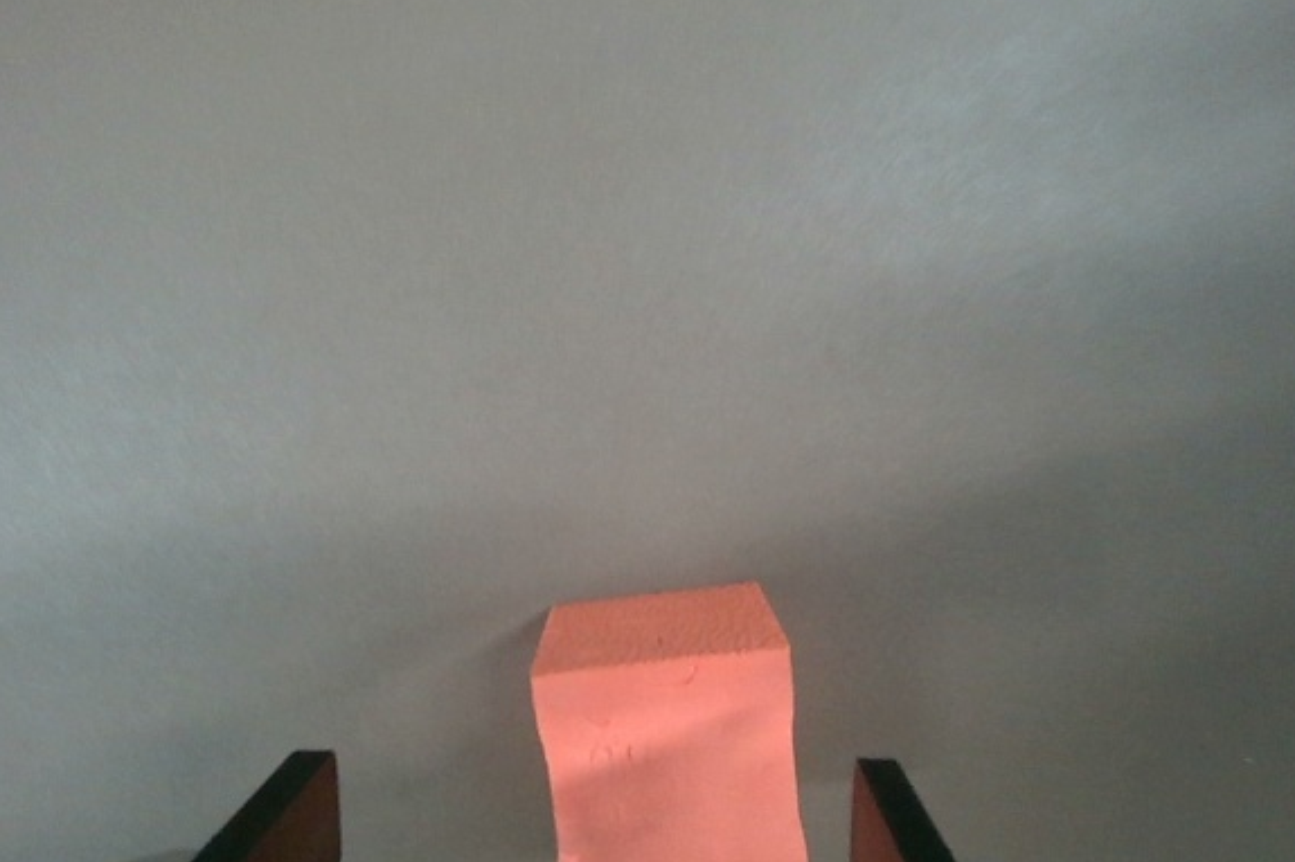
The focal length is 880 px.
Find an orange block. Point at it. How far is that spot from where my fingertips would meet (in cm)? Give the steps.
Where the fingertips would meet: at (596, 807), depth ≈ 16.4 cm
Orange block: at (667, 750), depth ≈ 19.5 cm
Forward = object depth - fingertip depth = 19.5 - 16.4 = 3.1 cm
Right of the fingertips ≈ 1.4 cm
Down from the fingertips ≈ -0.1 cm
Total distance = sqrt(forward^2 + right^2 + down^2) = sqrt(3.1^2 + 1.4^2 + (-0.1)^2) = 3.4 cm
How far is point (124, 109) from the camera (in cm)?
22.9
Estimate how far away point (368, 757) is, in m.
0.252
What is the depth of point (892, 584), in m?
0.248
